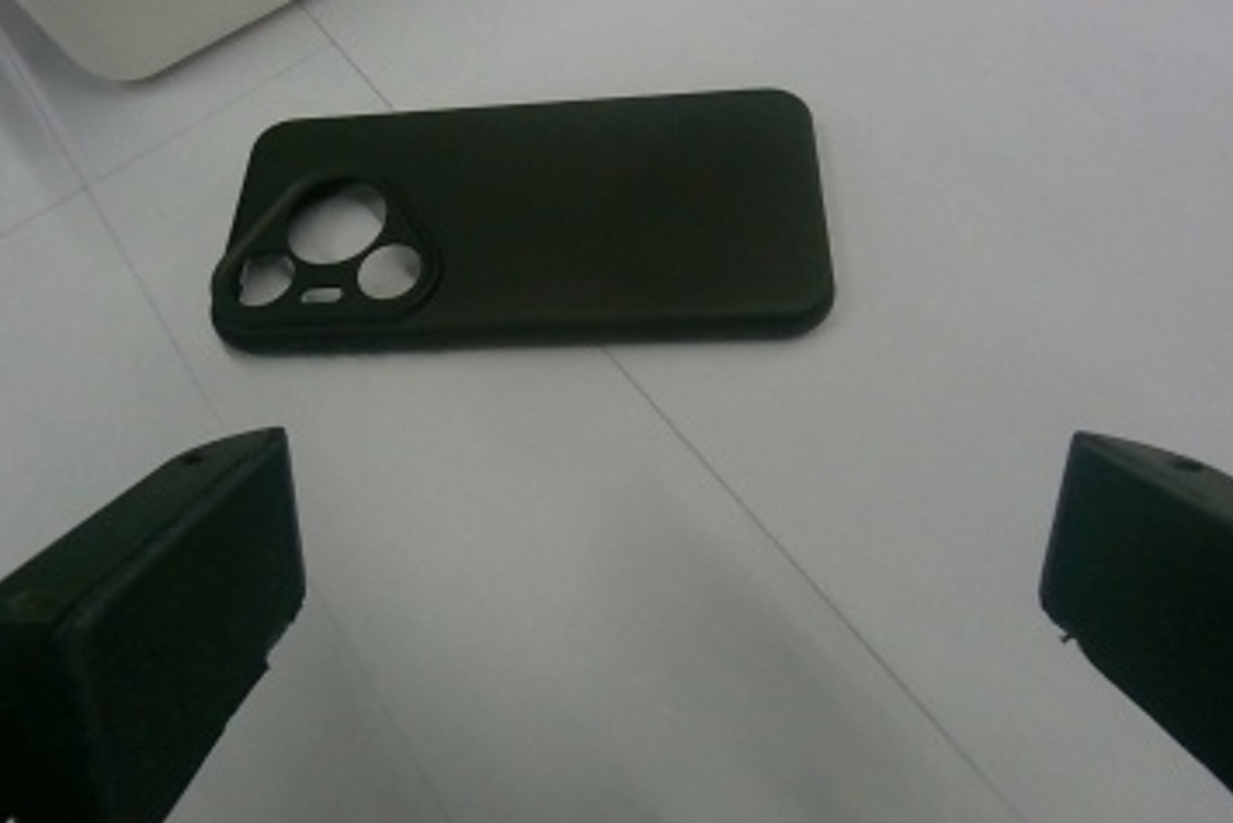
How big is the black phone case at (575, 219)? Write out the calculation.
Physical size ≈ 16.2 cm
Opposite edges: (234, 232), (824, 210)
Size in the image = √((824 − 234)² + (232 − 210)²) = 590 px
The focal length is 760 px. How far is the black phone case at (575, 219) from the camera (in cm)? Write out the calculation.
Depth = focal length × physical size / size in the image = 760 × 16.2 / 590 = 20.9 cm
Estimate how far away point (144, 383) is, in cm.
20.7
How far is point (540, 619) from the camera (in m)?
0.172
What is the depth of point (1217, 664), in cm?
7.1
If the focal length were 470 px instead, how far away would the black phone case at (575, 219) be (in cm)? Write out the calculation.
Depth = focal length × physical size / size in the image = 470 × 16.2 / 590 = 12.9 cm
